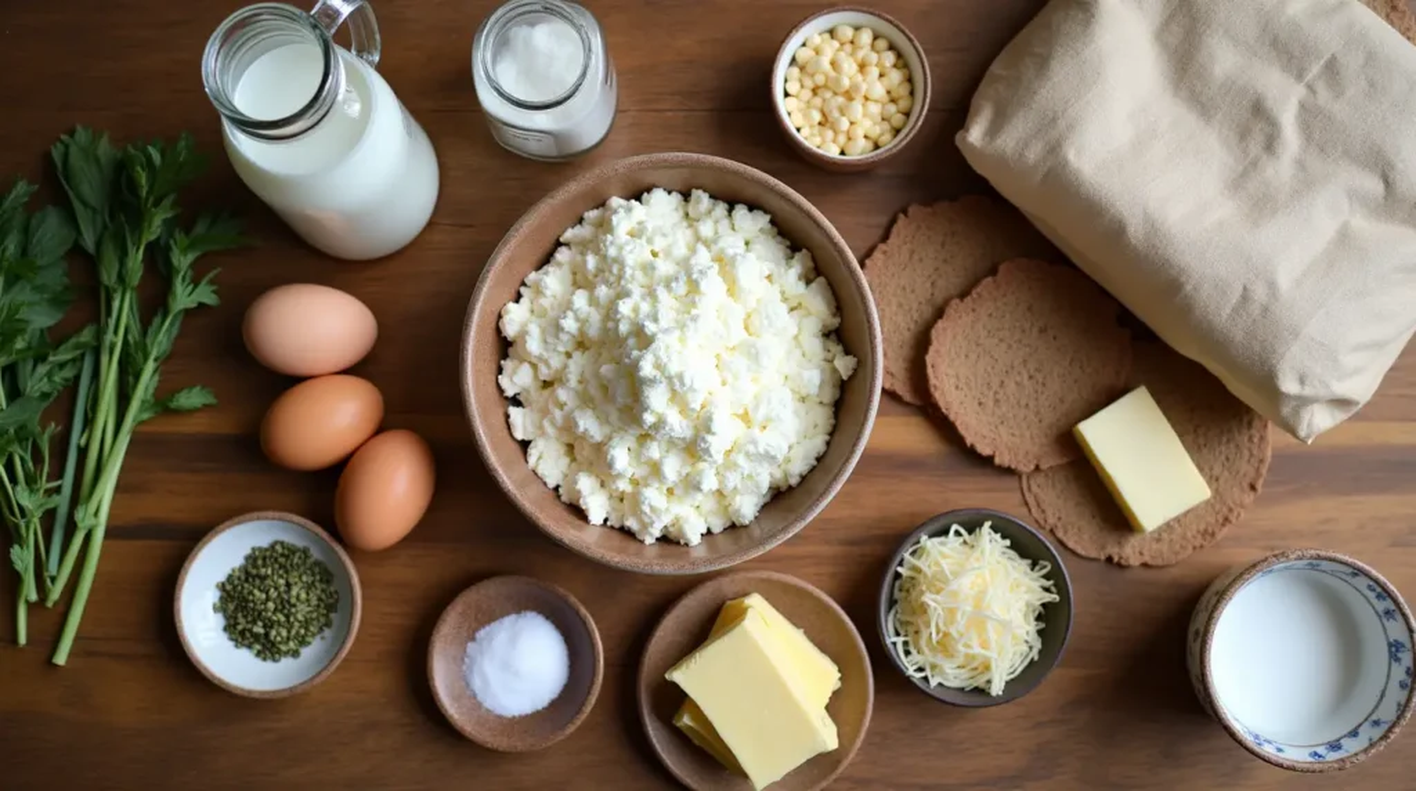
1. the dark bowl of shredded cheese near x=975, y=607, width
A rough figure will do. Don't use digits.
Nine centimetres.
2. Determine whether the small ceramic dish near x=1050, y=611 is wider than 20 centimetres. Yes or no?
No.
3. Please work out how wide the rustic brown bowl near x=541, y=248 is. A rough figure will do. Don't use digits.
Seventeen centimetres.
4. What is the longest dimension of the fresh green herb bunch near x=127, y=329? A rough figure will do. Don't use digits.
Twenty-four centimetres.
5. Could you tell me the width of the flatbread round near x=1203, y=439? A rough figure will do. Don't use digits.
Ten centimetres.
